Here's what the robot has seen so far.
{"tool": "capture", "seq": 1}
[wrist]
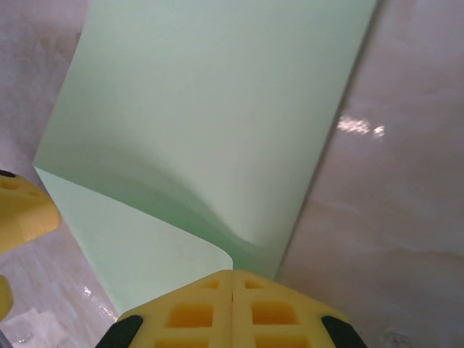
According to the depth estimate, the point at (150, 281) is 13.8 centimeters from the camera.
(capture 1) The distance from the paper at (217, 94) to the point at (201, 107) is 0.8 centimeters.
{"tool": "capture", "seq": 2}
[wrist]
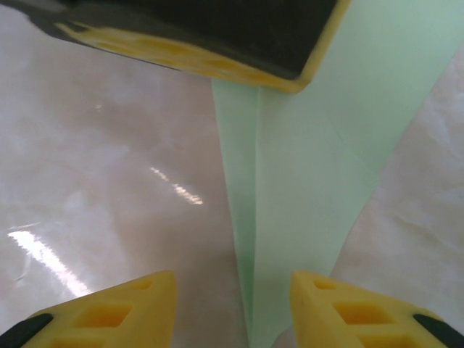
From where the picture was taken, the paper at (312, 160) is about 12.2 centimeters away.
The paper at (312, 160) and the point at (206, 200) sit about 4.8 centimeters from each other.
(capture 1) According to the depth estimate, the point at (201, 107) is 10.6 centimeters from the camera.
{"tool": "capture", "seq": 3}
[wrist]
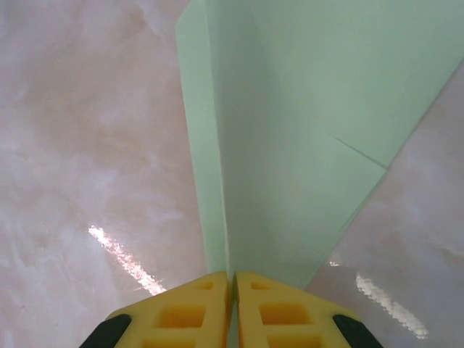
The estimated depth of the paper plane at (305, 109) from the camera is 10.0 centimeters.
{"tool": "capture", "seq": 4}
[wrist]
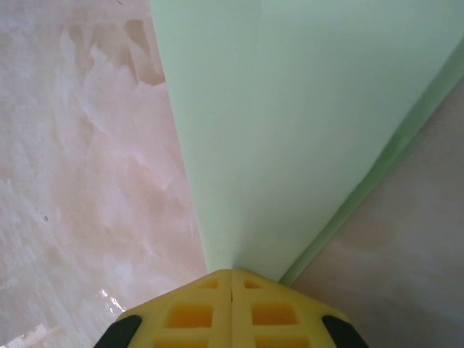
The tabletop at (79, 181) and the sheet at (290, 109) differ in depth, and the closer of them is the sheet.
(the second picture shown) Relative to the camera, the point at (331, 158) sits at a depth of 12.3 centimeters.
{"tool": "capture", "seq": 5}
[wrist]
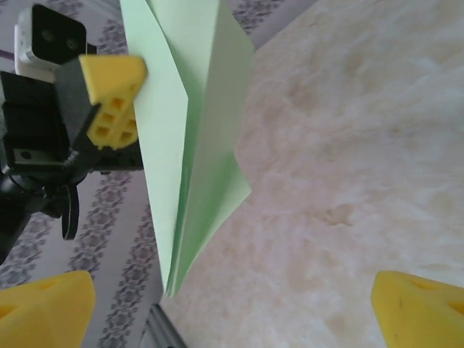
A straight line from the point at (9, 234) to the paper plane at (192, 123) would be 21.4 centimeters long.
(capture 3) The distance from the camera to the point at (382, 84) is 9.7 centimeters.
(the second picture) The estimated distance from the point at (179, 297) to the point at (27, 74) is 11.1 centimeters.
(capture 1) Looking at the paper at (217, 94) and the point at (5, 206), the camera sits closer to the paper at (217, 94).
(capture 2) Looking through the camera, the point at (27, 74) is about 11.8 centimeters away.
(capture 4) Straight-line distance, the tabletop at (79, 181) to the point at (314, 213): 11.0 centimeters.
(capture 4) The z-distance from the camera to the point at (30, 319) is 19.9 centimeters.
